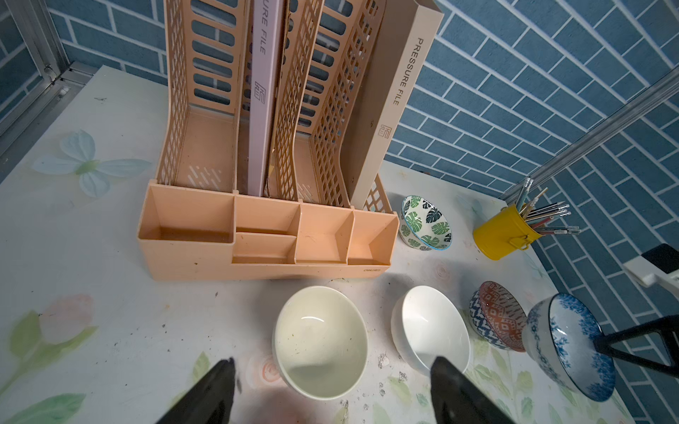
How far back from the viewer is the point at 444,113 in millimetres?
577

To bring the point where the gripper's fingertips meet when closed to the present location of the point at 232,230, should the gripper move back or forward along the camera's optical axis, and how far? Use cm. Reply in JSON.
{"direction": "forward", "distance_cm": 16.2}

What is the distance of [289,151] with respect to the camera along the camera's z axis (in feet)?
1.253

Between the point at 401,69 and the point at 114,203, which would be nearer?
the point at 401,69

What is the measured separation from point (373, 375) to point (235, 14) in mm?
534

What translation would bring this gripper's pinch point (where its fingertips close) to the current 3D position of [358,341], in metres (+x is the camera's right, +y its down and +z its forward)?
(0.031, 0.088, 0.201)

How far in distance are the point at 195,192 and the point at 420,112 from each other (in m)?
0.520

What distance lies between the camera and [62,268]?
25.2cm

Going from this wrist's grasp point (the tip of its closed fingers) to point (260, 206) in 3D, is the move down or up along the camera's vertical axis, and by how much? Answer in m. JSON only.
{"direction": "up", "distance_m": 0.069}

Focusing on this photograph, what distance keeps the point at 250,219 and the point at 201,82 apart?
0.294 meters

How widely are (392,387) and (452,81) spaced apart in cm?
56.4

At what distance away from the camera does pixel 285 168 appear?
390 millimetres

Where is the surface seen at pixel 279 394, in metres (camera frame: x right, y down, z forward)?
(-0.061, 0.183, 0.272)

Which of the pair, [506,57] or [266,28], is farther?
[506,57]

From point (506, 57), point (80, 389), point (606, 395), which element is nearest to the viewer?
point (80, 389)

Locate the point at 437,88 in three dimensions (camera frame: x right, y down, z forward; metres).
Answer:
(0.229, -0.277, 0.525)

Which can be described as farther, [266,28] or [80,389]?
[80,389]

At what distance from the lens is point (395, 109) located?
0.257 m

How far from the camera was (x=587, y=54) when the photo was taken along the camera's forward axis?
496 mm

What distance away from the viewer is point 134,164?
1.133 feet

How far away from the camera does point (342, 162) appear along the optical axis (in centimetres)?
41.4

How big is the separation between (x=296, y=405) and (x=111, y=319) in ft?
0.709

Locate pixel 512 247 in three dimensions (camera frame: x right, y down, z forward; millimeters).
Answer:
(425, 56, 565)

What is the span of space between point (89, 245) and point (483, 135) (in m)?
0.815

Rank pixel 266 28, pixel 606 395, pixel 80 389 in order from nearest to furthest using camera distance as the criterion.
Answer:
pixel 266 28 → pixel 80 389 → pixel 606 395

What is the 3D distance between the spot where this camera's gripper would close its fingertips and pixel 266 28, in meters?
0.200

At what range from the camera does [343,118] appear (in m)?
0.410
